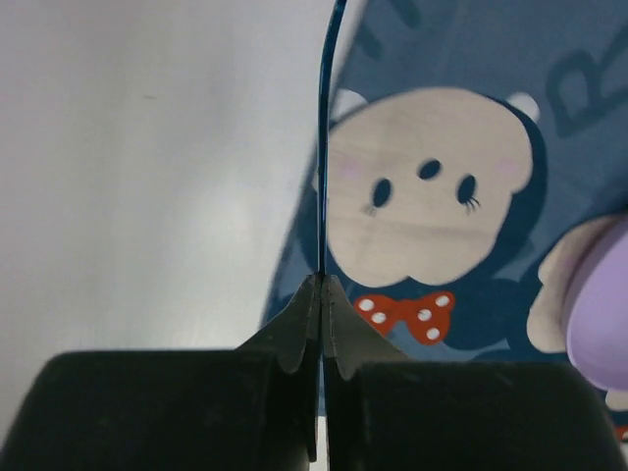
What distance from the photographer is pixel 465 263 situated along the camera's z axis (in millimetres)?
260

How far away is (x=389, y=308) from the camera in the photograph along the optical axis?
0.27 metres

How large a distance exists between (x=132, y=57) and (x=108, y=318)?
0.530 ft

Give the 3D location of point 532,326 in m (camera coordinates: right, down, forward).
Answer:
(0.167, 0.070, 0.297)

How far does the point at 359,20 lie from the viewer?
0.18 m

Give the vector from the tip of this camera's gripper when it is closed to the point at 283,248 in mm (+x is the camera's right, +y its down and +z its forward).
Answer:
(-23, -11, 89)

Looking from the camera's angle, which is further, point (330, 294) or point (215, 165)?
point (215, 165)

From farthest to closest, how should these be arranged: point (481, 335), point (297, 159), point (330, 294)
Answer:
point (481, 335)
point (297, 159)
point (330, 294)

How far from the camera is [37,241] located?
0.22 m

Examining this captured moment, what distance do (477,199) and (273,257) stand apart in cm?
13.3

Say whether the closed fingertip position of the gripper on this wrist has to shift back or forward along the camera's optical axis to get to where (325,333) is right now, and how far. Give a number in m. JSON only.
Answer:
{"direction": "back", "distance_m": 0.059}

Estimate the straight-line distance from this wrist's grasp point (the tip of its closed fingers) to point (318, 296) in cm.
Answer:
3.1

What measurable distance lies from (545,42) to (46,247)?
0.981 feet

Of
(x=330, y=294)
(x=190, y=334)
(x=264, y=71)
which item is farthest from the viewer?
(x=190, y=334)

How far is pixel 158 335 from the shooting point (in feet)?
0.85

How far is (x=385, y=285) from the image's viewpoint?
0.856 feet

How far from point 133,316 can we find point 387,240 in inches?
6.77

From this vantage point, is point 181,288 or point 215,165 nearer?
point 215,165

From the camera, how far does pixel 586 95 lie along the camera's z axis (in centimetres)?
21.6

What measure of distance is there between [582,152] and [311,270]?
0.18m

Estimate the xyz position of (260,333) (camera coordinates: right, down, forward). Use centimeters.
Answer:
(-1.4, 2.3, 9.1)

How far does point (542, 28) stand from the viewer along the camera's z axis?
0.647 ft

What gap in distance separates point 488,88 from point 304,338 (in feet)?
0.61

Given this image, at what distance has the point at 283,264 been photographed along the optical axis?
244 mm

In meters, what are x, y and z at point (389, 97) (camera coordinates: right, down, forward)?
(0.037, -0.074, 0.203)

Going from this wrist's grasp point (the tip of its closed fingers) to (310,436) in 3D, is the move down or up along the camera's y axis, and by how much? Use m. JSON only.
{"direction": "down", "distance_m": 0.017}

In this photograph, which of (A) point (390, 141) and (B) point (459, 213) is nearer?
(A) point (390, 141)
